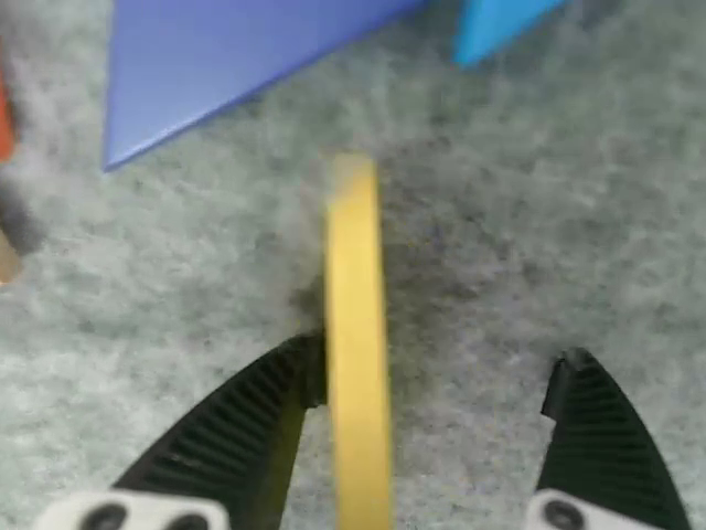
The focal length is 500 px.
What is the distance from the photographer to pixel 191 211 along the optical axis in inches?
3.95

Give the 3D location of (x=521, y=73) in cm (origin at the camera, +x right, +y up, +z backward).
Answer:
(2.8, 3.0, -8.2)

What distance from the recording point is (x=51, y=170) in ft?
0.321

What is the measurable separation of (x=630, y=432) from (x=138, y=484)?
82 mm

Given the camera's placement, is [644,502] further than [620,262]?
No

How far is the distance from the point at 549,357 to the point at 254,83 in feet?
0.278

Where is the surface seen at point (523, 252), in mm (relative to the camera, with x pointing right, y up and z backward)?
(35, 1, -99)

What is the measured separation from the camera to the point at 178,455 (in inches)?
3.28

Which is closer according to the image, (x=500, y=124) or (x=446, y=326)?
(x=500, y=124)

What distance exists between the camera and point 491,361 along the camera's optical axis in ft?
0.376

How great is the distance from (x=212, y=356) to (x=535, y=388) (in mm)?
77

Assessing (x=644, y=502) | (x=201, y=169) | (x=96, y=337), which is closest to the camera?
(x=644, y=502)

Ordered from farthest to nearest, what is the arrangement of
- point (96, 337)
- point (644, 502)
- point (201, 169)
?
point (96, 337) > point (201, 169) > point (644, 502)

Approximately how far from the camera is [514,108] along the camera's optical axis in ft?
0.280

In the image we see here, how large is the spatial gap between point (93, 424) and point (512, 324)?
0.112 metres

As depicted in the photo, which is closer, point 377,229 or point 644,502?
point 644,502

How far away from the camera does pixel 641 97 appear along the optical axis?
0.272 ft

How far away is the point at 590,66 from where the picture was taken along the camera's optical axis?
0.081 metres

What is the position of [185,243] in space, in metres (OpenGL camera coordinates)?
(-0.034, 0.003, -0.104)

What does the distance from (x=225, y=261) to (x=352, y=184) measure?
32mm

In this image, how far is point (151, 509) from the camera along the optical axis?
7.0 centimetres

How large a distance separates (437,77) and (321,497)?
0.389ft

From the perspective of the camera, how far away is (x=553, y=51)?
0.080m
